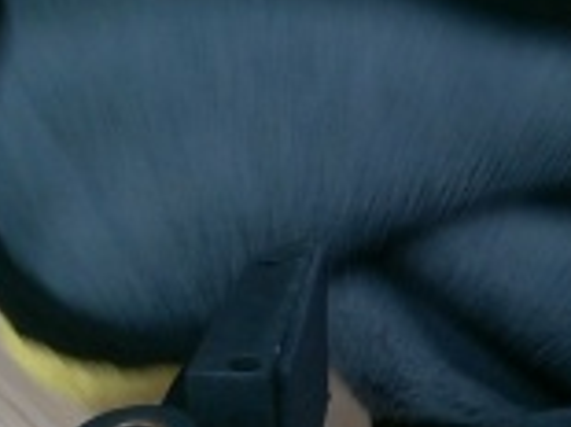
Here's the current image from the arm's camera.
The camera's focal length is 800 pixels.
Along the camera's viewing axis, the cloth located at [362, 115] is 17.3 cm out.
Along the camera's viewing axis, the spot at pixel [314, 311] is 9.3 cm out.
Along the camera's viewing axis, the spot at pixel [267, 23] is 19.4 cm out.
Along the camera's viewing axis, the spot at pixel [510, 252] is 13.9 cm out.
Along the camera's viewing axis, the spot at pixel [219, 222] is 15.1 cm out.
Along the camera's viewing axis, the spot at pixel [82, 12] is 19.9 cm out.
